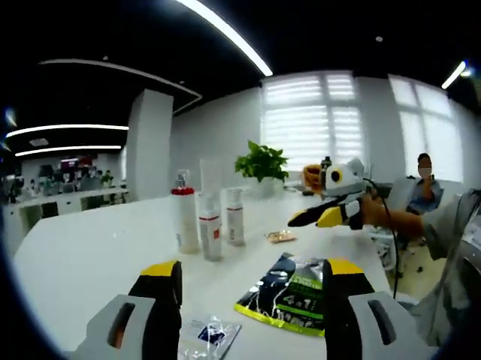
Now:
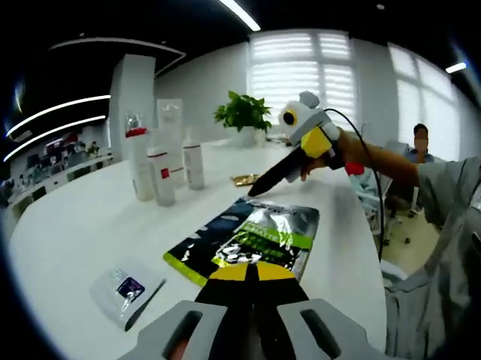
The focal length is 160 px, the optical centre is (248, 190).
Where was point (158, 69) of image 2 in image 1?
[175, 108]
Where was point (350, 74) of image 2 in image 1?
[356, 115]
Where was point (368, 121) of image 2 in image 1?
[375, 161]
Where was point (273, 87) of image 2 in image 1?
[285, 133]
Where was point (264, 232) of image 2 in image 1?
[309, 282]
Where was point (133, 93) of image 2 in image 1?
[151, 130]
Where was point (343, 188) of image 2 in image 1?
[360, 239]
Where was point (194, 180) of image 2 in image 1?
[236, 237]
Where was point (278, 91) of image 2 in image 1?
[290, 137]
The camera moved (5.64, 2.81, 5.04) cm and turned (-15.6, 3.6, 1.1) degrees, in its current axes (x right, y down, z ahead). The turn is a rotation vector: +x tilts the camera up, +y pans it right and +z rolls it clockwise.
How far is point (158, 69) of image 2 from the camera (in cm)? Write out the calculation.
Same point in image 1: (175, 108)
Lens distortion: too large to triangulate
Estimated depth: about 256.2 cm
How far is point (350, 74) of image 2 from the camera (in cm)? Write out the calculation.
Same point in image 1: (356, 115)
Lens distortion: too large to triangulate
Estimated depth: about 149.8 cm
